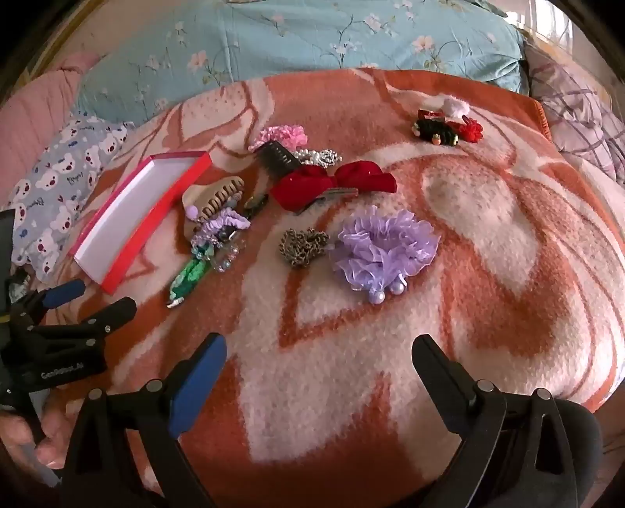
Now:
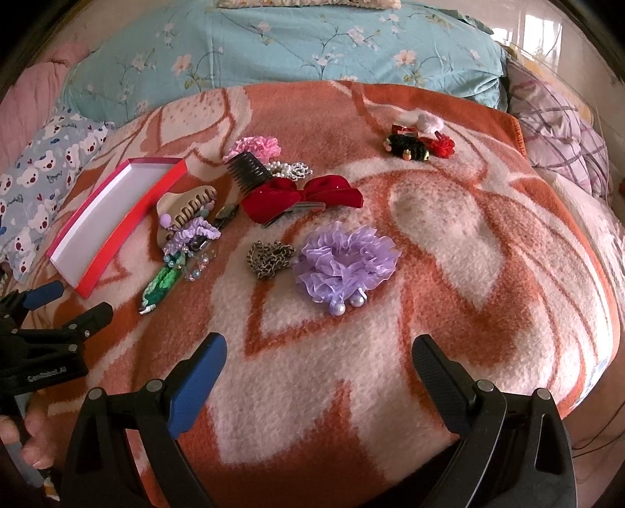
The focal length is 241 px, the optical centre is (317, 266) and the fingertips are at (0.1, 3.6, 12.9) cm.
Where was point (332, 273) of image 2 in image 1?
[372, 258]
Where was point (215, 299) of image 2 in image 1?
[246, 290]
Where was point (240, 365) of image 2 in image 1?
[274, 359]
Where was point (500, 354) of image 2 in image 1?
[540, 344]
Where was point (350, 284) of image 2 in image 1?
[390, 270]
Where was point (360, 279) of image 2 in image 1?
[401, 265]
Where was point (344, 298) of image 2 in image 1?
[384, 286]
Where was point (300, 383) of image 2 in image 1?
[337, 376]
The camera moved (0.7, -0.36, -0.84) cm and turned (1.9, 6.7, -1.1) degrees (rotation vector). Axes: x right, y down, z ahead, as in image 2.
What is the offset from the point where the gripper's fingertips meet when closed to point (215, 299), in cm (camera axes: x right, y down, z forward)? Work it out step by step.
In image 1: (246, 290)
Lens distortion: small
Corrected for the turn = (246, 290) rotated by (-1.9, -6.7, 1.1) degrees = (213, 298)
Shift in x = 213 - 215 = -2 px, too small to triangulate
Depth by eye ≈ 19.9 cm
Right of the camera ≈ -9.1 cm
Down from the camera ≈ 2.9 cm
From the fingertips = (right, down, depth) - fingertips = (-9.1, 2.9, 19.9) - (0.1, 3.6, 12.9) = (-9.2, -0.7, 7.0) cm
Is that point where the fingertips would close? no
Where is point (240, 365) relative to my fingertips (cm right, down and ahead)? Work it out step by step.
In image 1: (274, 359)
Lens distortion: too large to triangulate
Depth by eye ≈ 16.1 cm
Right of the camera ≈ -5.7 cm
Down from the camera ≈ 7.3 cm
From the fingertips = (right, down, depth) - fingertips = (-5.7, 7.3, 16.1) - (0.1, 3.6, 12.9) = (-5.8, 3.7, 3.2) cm
Is that point where the fingertips would close? no
